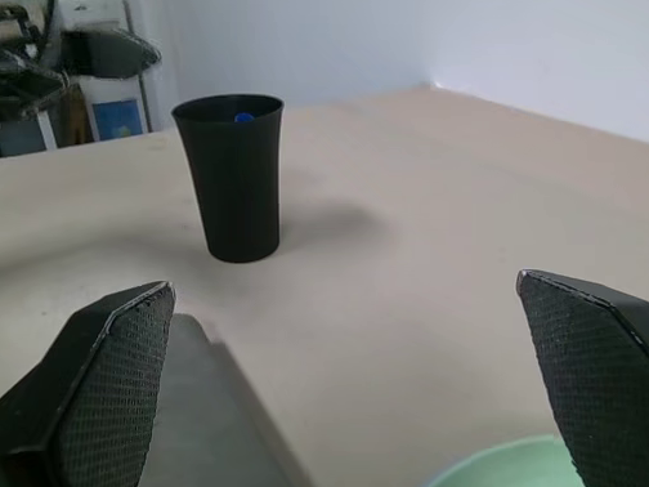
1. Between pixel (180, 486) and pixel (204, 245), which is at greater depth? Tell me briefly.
Between pixel (180, 486) and pixel (204, 245), the more distant from the lens is pixel (204, 245).
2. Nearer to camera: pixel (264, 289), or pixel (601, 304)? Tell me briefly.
Looking at pixel (264, 289) and pixel (601, 304), what sits nearer the lens is pixel (601, 304).
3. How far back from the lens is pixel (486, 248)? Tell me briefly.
From the viewpoint of this photo, pixel (486, 248) is 41cm away.
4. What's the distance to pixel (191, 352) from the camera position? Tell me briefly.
The range from the camera to pixel (191, 352) is 26cm.
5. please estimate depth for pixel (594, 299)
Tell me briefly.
The camera is separated from pixel (594, 299) by 8cm.
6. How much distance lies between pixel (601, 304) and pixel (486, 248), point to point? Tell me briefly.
Between pixel (601, 304) and pixel (486, 248), the distance is 34cm.
